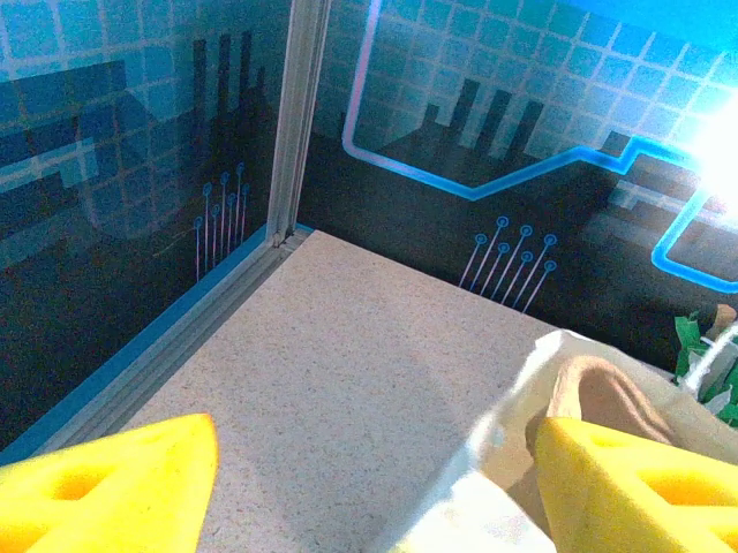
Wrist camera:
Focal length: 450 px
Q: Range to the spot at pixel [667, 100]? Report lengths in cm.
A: 52.2 cm
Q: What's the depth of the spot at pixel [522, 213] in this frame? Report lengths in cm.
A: 65.0 cm
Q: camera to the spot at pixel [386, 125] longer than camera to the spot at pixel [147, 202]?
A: yes
